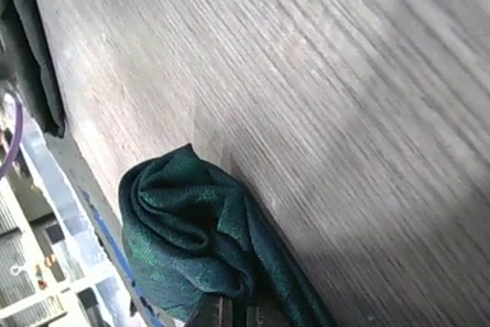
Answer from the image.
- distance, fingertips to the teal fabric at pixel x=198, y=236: 0.02 meters
